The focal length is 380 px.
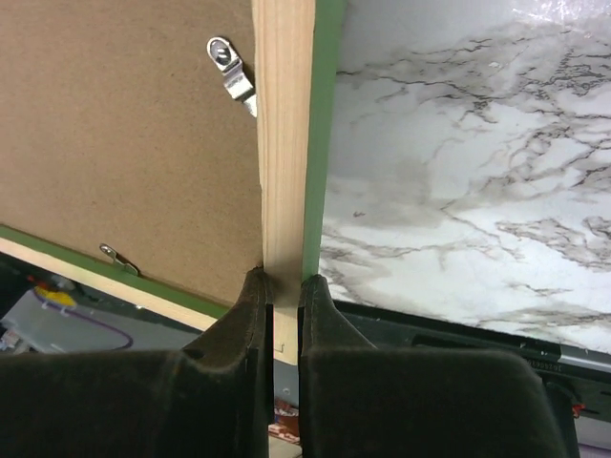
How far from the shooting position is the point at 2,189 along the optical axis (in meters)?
0.197

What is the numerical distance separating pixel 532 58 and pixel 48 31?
0.594ft

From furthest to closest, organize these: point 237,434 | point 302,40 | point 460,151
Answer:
point 460,151 → point 302,40 → point 237,434

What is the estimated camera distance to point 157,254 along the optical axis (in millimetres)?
176

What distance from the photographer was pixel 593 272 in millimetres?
217

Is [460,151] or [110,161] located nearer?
[110,161]

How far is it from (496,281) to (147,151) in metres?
0.224

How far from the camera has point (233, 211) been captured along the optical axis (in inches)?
5.67

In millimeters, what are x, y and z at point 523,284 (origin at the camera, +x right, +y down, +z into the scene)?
(140, 35, 242)

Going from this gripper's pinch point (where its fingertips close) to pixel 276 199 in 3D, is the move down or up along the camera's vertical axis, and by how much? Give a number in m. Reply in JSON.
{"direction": "up", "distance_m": 0.029}

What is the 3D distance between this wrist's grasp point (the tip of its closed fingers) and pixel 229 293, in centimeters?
3.7

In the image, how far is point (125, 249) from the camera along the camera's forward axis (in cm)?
18.3

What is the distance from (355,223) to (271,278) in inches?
4.82

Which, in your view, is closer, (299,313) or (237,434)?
(237,434)

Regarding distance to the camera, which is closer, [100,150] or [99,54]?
[99,54]

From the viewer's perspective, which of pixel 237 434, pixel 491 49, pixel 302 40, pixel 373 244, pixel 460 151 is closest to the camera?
pixel 237 434

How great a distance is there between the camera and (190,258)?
16.8 cm

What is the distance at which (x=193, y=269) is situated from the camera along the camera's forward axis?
172 mm

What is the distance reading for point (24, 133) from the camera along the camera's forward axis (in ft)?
0.545

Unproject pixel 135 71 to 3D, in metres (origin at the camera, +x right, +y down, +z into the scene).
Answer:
(-0.059, -0.055, 0.127)

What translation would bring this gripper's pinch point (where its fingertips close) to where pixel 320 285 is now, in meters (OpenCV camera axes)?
(0.010, -0.002, -0.026)

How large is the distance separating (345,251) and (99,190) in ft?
0.528

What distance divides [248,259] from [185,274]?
0.133ft

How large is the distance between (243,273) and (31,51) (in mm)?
117

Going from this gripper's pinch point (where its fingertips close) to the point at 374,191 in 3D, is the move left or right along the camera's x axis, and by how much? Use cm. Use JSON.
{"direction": "right", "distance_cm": 4.5}

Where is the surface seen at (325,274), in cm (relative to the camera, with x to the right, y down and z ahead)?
(1.3, 3.4, 29.7)

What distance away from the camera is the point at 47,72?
0.467 ft
